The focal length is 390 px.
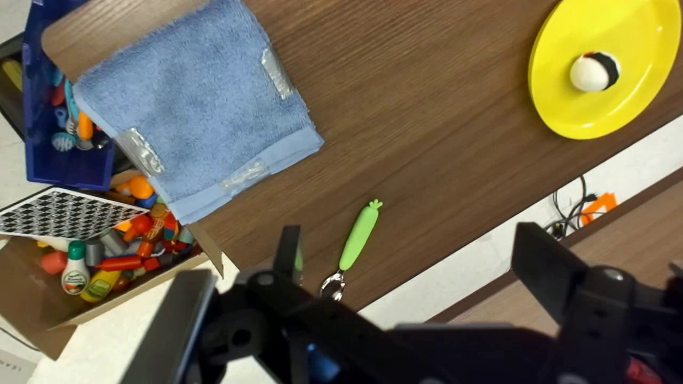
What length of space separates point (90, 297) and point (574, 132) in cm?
114.9

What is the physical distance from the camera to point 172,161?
14.71 inches

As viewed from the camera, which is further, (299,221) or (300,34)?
(299,221)

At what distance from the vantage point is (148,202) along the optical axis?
965 mm

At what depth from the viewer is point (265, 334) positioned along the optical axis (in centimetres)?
10.5

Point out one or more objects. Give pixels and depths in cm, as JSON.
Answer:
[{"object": "green cap", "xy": [76, 249], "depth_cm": 97.2}, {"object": "wooden table", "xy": [427, 134], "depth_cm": 43.8}, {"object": "black-and-white patterned board", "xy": [69, 213], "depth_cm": 83.3}, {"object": "yellow bottle", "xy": [99, 286], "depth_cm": 102.7}]

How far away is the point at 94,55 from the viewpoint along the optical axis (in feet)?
1.12

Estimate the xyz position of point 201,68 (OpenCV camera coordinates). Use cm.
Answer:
(-12.4, -11.0, 34.3)

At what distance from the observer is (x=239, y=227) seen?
43.7cm

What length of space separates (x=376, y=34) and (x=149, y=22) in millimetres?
206

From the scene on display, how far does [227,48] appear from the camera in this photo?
0.34m

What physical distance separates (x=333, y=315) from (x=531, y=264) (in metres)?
0.09

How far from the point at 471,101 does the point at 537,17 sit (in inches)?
4.14

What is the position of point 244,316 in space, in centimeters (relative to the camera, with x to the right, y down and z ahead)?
(-2.6, 3.2, 10.3)

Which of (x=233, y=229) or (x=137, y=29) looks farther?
(x=233, y=229)

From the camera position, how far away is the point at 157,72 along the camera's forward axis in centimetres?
33.9

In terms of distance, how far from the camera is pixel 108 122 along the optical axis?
0.35 metres

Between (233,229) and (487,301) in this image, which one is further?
(487,301)
